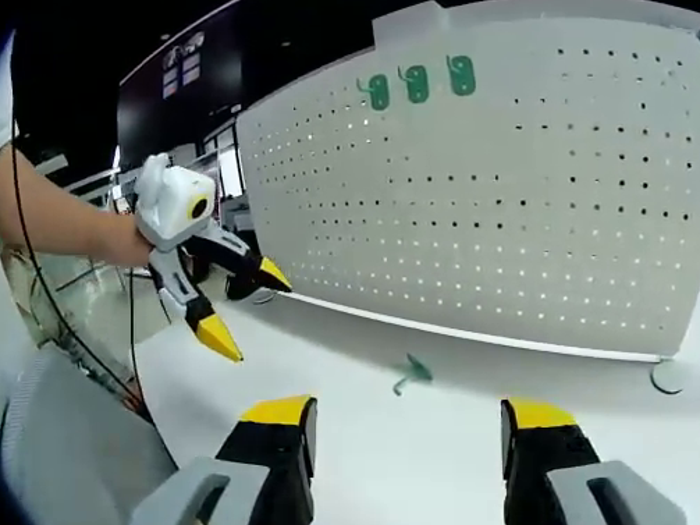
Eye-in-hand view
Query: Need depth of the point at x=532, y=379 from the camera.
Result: Approximately 25.4 cm.
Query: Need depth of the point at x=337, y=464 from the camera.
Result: Approximately 22.2 cm.
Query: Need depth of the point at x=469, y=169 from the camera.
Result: Approximately 27.5 cm.
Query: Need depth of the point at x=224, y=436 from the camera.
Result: Approximately 26.8 cm.
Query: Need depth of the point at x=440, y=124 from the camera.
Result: Approximately 27.7 cm.
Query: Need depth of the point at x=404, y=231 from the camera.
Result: Approximately 35.8 cm.
